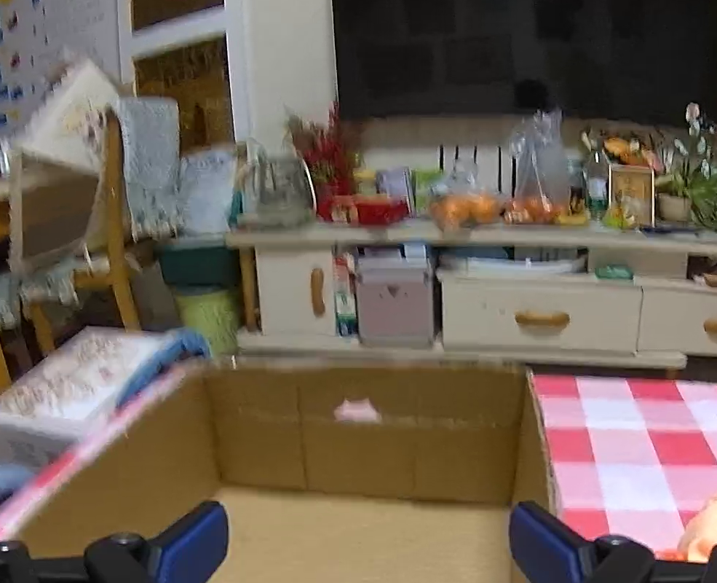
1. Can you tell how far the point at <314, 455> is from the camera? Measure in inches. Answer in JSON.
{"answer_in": 13.5}
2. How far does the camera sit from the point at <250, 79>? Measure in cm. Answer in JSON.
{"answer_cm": 169.7}
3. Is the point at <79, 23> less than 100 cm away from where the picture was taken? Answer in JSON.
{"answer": false}
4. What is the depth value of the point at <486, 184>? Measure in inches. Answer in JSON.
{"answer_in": 63.3}
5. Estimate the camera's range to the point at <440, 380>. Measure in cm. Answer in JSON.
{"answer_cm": 31.3}
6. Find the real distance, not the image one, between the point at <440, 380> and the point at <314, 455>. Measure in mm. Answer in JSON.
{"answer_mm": 100}
